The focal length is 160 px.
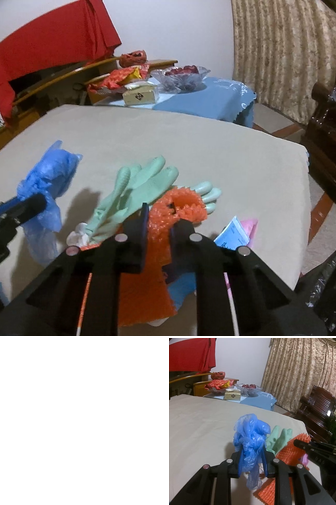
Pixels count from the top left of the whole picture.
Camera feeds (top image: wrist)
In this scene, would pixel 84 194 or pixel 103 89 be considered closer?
pixel 84 194

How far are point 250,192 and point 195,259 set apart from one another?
0.640ft

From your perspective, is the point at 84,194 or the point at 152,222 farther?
the point at 84,194

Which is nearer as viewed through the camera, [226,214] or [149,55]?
[226,214]

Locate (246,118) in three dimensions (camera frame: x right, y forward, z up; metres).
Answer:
(0.481, 0.842, 0.301)

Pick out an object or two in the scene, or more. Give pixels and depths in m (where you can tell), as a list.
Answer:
- black-lined bin (333, 282)
- beige counter (209, 160): 0.286 m
- orange bubble-wrap sheet (178, 204): 0.115 m

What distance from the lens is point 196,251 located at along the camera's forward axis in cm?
7.2

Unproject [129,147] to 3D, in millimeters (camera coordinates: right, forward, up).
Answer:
(-87, 349, 48)

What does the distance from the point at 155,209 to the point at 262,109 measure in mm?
2060

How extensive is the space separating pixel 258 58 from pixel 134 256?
7.688ft

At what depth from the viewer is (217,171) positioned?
265mm

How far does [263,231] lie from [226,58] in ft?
7.87

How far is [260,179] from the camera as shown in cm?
24.1

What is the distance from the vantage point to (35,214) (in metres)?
0.10

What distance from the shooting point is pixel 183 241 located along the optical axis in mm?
78

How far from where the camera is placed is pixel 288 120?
1399 millimetres

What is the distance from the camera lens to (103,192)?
10.14 inches

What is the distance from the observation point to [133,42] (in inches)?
48.55
